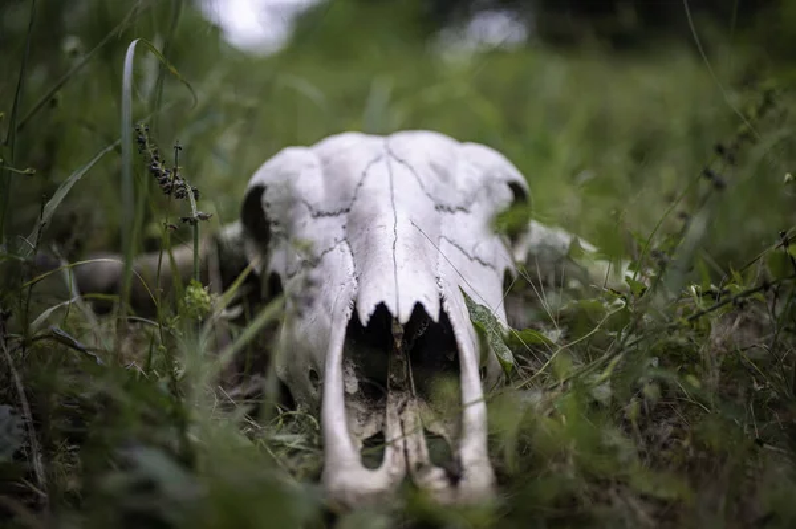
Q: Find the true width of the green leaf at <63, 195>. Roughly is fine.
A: The green leaf at <63, 195> is approximately 9mm in width.
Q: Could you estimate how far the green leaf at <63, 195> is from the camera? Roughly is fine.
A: The camera sees the green leaf at <63, 195> at a depth of 834mm.
